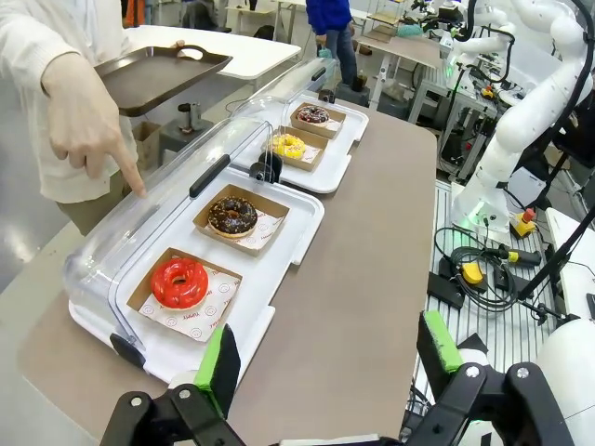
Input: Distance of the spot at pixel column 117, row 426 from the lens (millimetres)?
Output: 84 mm.
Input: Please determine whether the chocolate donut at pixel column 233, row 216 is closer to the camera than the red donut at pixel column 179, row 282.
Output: No.
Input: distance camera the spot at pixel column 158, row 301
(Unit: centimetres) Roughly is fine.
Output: Looks like 50 cm.
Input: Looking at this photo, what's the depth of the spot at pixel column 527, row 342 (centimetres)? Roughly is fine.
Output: It's roughly 71 cm from the lens.
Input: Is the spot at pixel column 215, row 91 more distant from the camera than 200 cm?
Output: Yes.
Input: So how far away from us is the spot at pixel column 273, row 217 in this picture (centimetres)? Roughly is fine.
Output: 66 cm.
